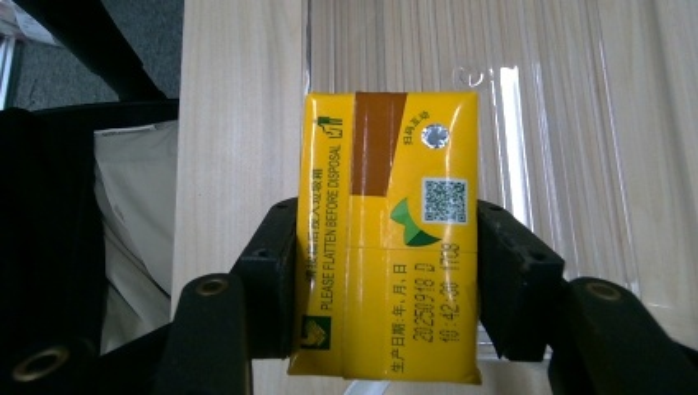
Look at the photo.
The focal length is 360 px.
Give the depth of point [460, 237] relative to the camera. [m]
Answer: Approx. 0.066 meters.
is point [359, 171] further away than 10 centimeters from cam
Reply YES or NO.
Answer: NO.
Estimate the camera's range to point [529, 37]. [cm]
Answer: Approx. 20.5 centimeters.
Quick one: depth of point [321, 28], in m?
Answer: Approx. 0.213 meters.
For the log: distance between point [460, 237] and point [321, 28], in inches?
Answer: Approx. 7.3 inches.
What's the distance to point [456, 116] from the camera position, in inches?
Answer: Approx. 2.7 inches.
